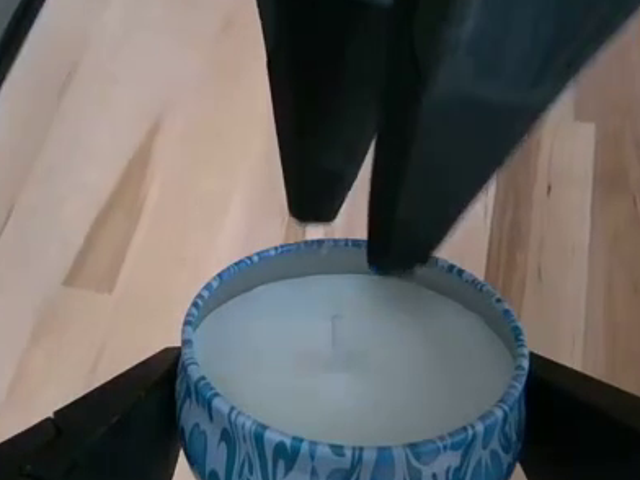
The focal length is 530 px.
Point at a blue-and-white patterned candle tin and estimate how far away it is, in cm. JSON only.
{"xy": [355, 462], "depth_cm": 7.5}
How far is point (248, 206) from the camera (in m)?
0.286
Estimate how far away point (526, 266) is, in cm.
24.7
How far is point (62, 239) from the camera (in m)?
0.300
